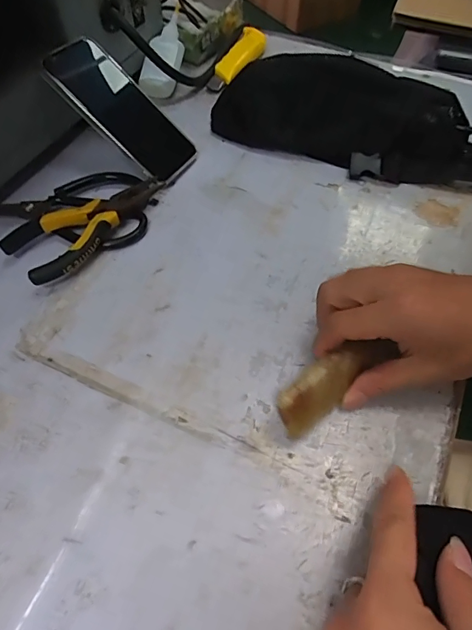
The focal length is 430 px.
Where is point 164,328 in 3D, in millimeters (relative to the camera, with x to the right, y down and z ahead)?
(-60, 11, 360)

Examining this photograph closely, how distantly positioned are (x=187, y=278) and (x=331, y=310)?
0.15 meters

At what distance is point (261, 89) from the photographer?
1.594 ft

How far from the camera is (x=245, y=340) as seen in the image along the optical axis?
355 mm

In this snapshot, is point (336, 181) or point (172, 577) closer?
point (172, 577)

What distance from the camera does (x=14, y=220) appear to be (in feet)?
1.39

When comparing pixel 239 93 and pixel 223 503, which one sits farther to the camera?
pixel 239 93

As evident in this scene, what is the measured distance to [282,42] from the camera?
67.0 centimetres

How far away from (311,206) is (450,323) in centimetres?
21.7

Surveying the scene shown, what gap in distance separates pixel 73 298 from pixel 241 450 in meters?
0.20

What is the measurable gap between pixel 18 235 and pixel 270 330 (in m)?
0.25

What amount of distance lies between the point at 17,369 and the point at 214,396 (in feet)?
0.52

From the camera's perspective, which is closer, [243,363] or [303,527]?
[303,527]

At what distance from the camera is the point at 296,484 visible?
29.3 centimetres

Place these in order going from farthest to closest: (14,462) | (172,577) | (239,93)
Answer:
1. (239,93)
2. (14,462)
3. (172,577)

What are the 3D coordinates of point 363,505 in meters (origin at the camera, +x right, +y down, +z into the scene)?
(0.084, 0.126, 0.285)

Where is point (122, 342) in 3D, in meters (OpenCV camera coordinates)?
(-0.094, 0.022, 0.352)

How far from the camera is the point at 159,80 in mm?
543

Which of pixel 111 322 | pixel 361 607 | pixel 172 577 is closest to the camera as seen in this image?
pixel 361 607

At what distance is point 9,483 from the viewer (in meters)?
0.29

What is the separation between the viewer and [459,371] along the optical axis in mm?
290

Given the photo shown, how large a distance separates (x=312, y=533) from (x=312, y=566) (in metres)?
0.02

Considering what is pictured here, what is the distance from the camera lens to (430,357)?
289 millimetres
